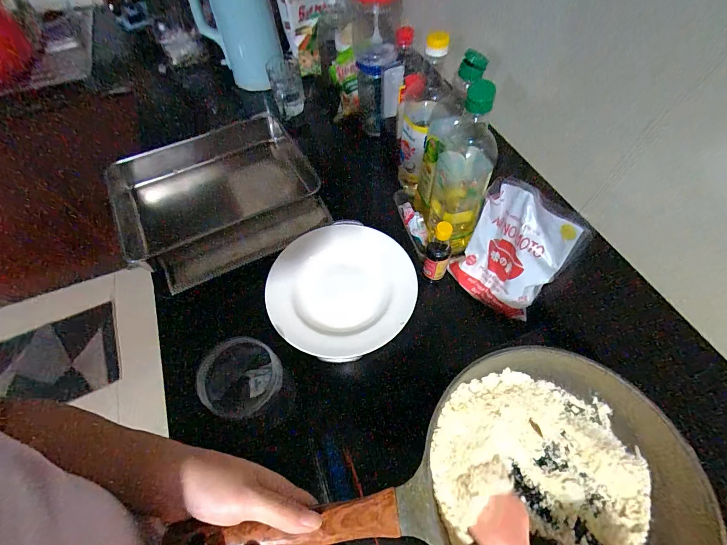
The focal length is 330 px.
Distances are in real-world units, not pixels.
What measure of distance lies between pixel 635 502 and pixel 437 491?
19.4cm

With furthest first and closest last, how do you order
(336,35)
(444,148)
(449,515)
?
(336,35)
(444,148)
(449,515)

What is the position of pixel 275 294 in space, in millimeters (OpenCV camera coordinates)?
(-126, 32, 480)

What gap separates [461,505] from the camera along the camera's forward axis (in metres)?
0.308

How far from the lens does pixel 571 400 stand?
14.66 inches

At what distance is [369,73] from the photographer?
73.1cm

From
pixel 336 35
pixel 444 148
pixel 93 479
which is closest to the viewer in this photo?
pixel 93 479

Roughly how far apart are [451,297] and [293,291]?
0.280 meters

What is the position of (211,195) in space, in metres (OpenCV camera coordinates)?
(-0.350, -0.177, 0.769)

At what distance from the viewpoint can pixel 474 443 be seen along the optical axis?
0.336 metres

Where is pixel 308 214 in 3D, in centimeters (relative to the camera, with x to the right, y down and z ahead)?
(-11.0, -11.4, 65.9)

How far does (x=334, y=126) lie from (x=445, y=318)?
1.922ft

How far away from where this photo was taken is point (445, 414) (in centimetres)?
33.9

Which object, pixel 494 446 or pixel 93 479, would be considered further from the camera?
pixel 494 446

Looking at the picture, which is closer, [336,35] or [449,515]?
[449,515]

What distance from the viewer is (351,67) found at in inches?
29.08

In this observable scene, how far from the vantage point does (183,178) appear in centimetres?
74.1

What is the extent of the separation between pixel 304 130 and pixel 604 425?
970 millimetres

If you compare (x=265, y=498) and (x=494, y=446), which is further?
(x=494, y=446)

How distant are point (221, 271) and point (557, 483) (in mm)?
554

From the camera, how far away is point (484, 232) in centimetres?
54.2

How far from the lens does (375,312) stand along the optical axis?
475 mm

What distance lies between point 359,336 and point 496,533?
244 millimetres
